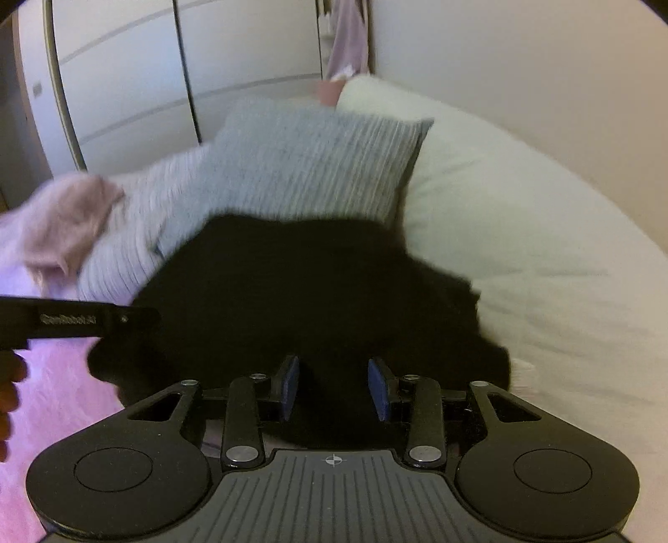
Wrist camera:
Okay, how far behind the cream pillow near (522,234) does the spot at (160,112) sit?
41.6 inches
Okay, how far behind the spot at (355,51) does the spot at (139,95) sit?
8.6 inches
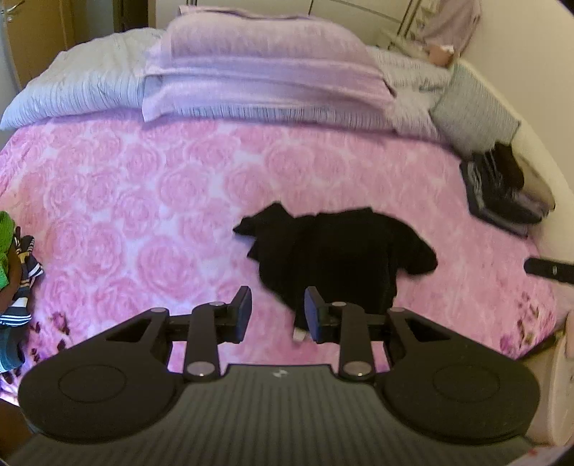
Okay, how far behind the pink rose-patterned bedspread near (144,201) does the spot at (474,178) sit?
9.7 inches
